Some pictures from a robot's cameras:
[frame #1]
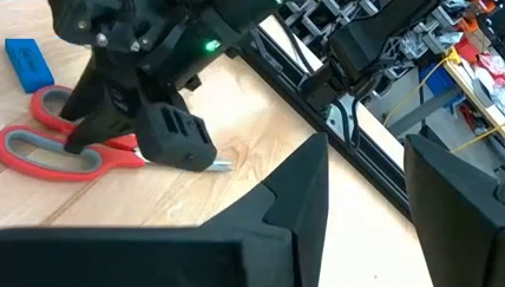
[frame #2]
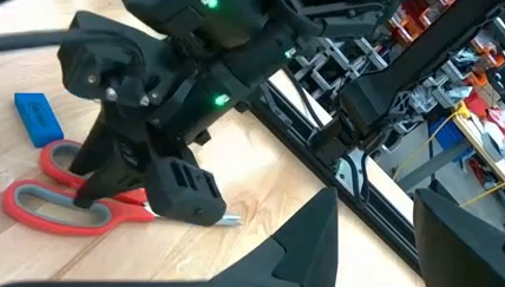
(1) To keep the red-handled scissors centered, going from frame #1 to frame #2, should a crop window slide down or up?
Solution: down
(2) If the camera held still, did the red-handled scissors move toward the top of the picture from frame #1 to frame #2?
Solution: no
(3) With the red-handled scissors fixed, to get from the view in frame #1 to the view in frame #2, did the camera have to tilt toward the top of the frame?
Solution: yes
